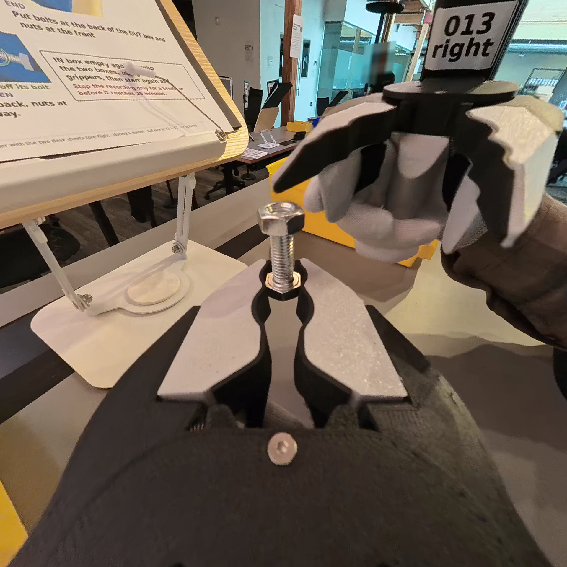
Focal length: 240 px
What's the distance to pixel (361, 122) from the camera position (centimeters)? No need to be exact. 12 cm
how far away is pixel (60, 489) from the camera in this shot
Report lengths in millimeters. 47 mm
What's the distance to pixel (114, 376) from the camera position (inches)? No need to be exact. 9 in
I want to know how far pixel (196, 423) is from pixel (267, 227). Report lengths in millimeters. 66 mm
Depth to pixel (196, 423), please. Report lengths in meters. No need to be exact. 0.06 m
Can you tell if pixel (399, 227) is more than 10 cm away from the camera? yep
